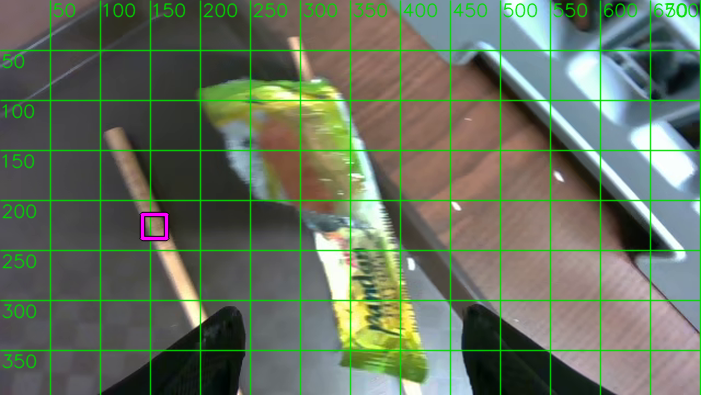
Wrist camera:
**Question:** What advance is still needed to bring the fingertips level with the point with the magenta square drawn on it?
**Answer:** 9.0 cm

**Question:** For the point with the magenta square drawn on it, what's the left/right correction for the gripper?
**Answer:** left by 10.4 cm

